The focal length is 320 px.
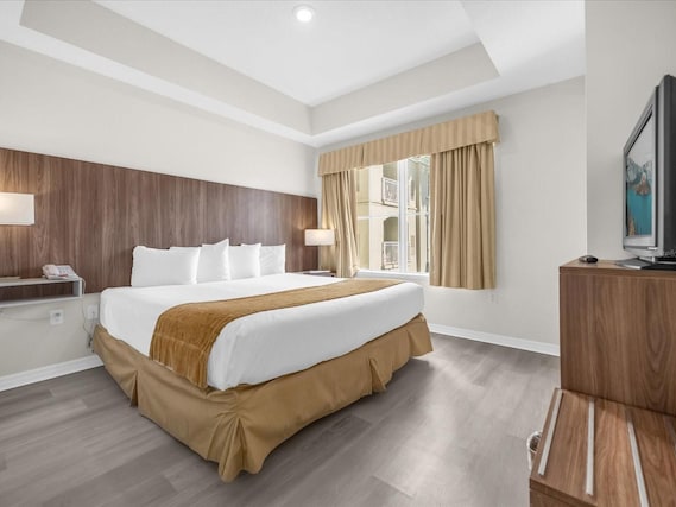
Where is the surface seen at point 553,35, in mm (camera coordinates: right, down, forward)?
(1572, -1607, 2463)

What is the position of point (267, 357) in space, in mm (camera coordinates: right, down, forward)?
(-346, 510, 1561)

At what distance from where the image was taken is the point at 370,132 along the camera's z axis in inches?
173

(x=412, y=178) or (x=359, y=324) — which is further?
(x=412, y=178)

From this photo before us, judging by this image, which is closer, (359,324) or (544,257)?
(359,324)

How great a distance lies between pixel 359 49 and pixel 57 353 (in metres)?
3.83

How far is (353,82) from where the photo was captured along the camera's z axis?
380 cm

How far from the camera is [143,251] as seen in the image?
9.59 feet

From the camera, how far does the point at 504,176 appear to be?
3.47m

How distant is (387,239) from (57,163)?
3796mm

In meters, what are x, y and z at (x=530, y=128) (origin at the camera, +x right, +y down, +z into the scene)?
(1.89, -1.23, 3.31)

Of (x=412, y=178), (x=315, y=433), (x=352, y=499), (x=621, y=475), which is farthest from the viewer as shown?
(x=412, y=178)

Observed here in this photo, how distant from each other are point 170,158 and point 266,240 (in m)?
1.50

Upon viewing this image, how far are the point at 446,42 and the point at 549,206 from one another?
1.84m

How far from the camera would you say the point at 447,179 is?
3712mm

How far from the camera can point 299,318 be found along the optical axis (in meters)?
1.75

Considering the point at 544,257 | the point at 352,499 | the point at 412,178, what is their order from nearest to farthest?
the point at 352,499 < the point at 544,257 < the point at 412,178

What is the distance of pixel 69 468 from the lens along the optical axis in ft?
4.90

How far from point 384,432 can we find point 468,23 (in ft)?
10.7

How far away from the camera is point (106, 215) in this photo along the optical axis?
281 centimetres

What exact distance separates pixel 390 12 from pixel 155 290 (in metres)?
2.99

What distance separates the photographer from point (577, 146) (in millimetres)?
3061

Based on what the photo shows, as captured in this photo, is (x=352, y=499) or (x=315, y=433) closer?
(x=352, y=499)
